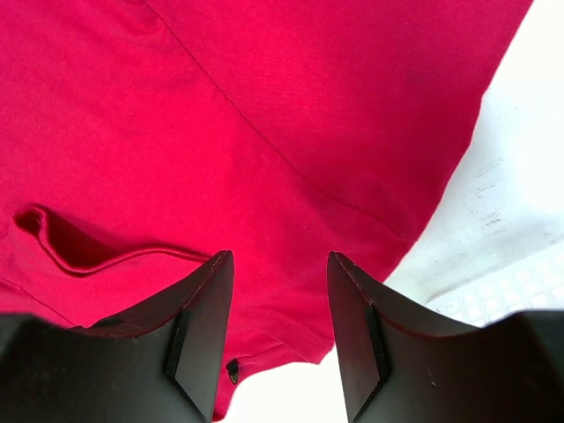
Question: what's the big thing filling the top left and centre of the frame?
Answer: It's a piece of red fabric, possibly a garment, with a seam running across it.

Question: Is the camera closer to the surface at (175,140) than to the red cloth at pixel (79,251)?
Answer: Yes

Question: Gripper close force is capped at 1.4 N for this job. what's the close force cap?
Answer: 1.4 N

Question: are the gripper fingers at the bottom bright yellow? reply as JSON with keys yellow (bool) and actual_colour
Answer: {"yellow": false, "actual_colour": "black"}

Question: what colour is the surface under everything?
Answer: white or off-white

